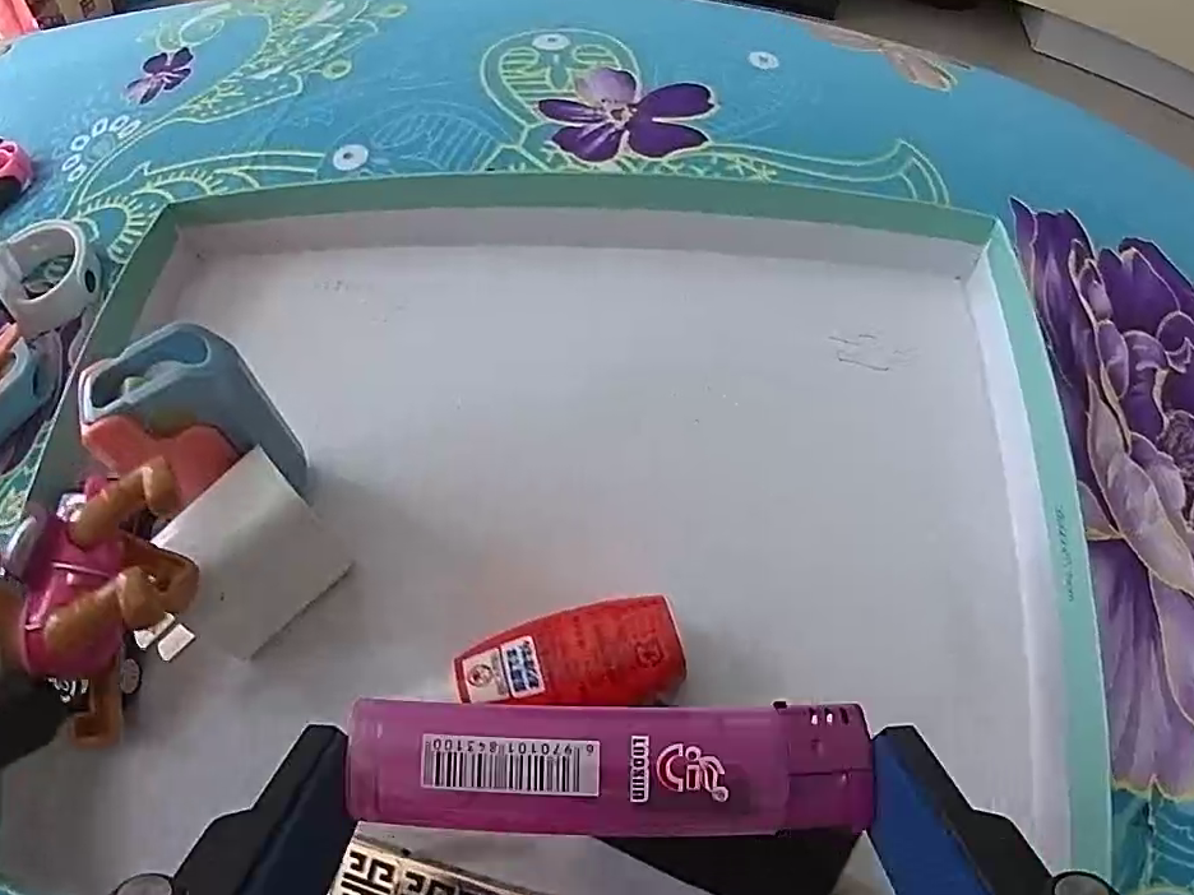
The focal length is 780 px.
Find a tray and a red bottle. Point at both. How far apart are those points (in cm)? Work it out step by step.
Tray: pixel (795, 429), depth ≈ 21.8 cm
Red bottle: pixel (610, 653), depth ≈ 17.4 cm
Offset across the image ≈ 7.8 cm
Depth offset = 21.8 - 17.4 = 4.4 cm
Straight-line distance = √(offset across the image² + depth offset²) = √(7.8² + 4.4²) = 9.0 cm
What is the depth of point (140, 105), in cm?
29.4
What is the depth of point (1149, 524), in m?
0.20
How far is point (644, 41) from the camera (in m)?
0.29
